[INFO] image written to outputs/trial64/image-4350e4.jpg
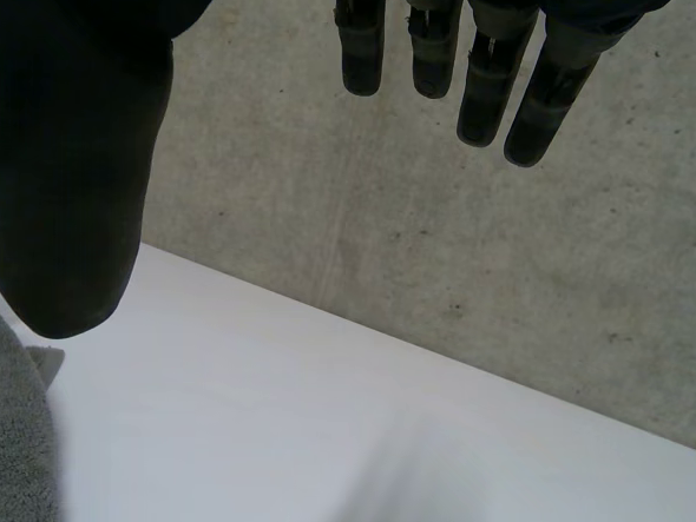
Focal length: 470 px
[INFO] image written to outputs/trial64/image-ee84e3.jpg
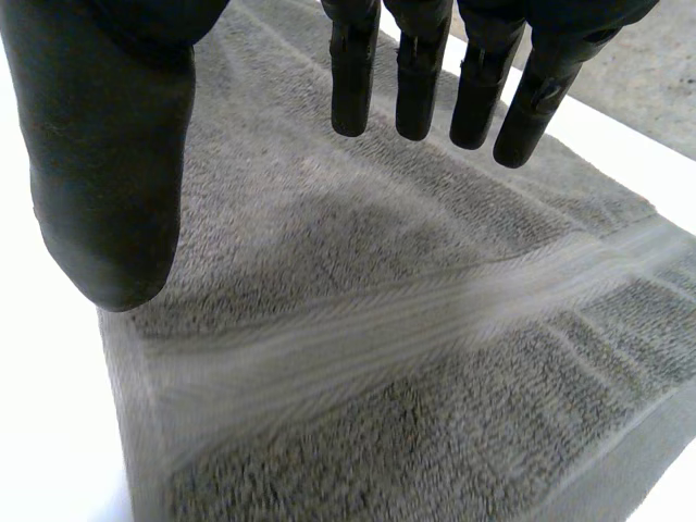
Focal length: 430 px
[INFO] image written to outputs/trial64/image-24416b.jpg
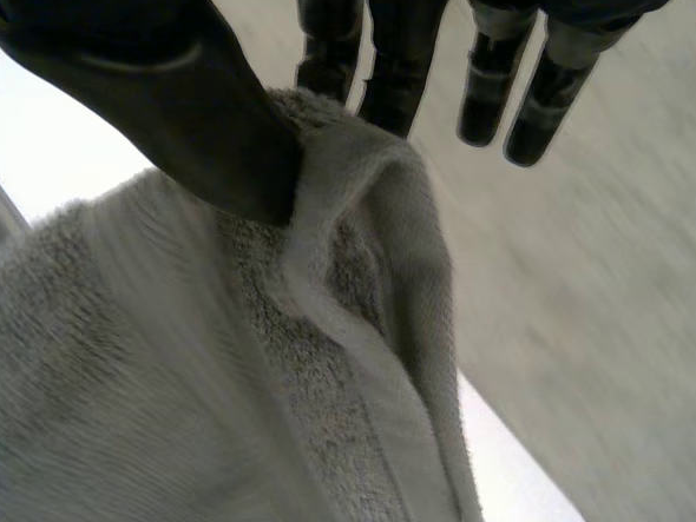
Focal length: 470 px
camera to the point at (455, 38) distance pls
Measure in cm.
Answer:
58.7 centimeters
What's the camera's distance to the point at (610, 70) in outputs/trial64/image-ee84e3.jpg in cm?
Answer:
59.5 centimeters
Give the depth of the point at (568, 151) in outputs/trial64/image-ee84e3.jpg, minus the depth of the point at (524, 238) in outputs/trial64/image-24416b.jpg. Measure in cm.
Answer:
-20.9 centimeters
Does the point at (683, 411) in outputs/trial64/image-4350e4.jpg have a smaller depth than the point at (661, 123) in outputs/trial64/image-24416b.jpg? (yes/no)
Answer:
No
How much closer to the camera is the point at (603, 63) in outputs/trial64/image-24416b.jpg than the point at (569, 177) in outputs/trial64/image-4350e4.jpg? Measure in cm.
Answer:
7.8 centimeters
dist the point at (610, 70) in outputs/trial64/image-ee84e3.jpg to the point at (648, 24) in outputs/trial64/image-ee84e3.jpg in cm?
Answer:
6.3 centimeters
